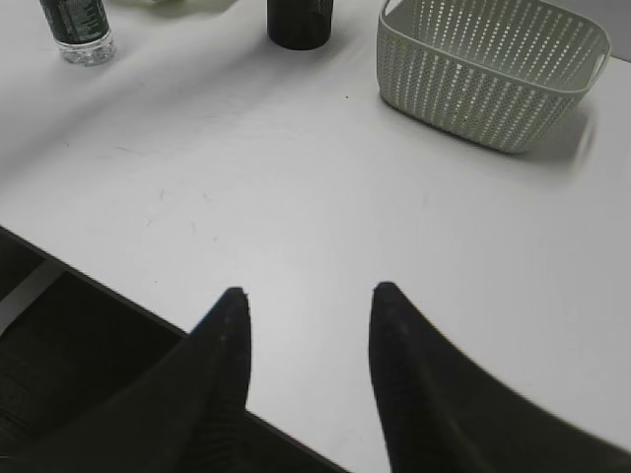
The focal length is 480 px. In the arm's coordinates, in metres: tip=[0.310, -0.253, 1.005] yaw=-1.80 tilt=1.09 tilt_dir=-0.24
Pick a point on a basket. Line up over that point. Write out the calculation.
Basket: at (491, 71)
Where the gripper would land: below the picture
Error right in the picture ≈ 0.161 m
Error up in the picture ≈ 0.298 m
Picture right, in the arm's axes = (cos(yaw), sin(yaw)) = (cos(-1.80), sin(-1.80)) = (-0.227, -0.974)
Picture up, in the arm's axes = (-sin(yaw), cos(yaw)) = (0.974, -0.227)
Move = error right × picture right + error up × picture up = 0.161 × (-0.227, -0.974) + 0.298 × (0.974, -0.227) = (0.254, -0.224) m
New position = tip + move = (0.310, -0.253) + (0.254, -0.224) = (0.564, -0.477) m
Length of the move = √(0.254² + (-0.224)²) = 0.339 m
Already lined up (within 0.02 m)? 0.339 ≥ 0.02, so no
